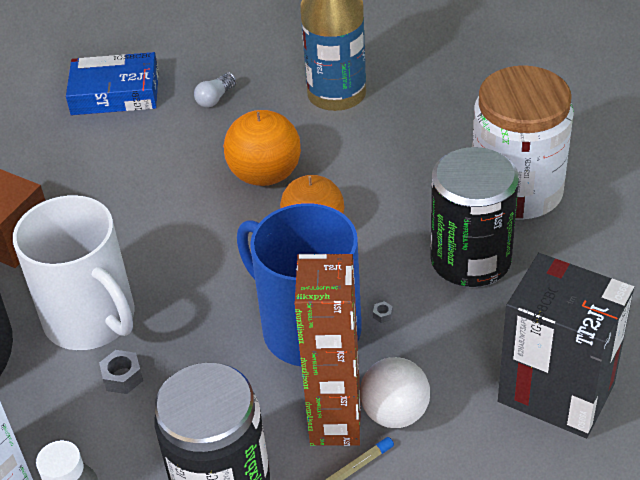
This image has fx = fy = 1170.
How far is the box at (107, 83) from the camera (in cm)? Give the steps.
Real size ≈ 9.6 cm
Endpoints: (67, 87), (157, 80)
Size in pixels = √((157 − 67)² + (87 − 80)²) = 90 px
Depth = focal length × real size ÷ size in pixels = 1170 × 9.6 ÷ 90 = 124.8 cm
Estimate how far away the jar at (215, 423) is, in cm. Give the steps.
Real size ≈ 7.6 cm
Endpoints: (156, 433), (260, 417)
Size in pixels = √((260 − 156)² + (433 − 417)²) = 105 px
Depth = focal length × real size ÷ size in pixels = 1170 × 7.6 ÷ 105 = 84.7 cm
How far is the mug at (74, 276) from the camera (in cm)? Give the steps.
Real size ≈ 13.6 cm
Endpoints: (54, 198), (93, 348)
Size in pixels = √((93 − 54)² + (348 − 198)²) = 155 px
Depth = focal length × real size ÷ size in pixels = 1170 × 13.6 ÷ 155 = 102.7 cm
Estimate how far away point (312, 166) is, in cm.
118.6
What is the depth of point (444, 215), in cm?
100.7
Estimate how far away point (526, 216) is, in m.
1.106
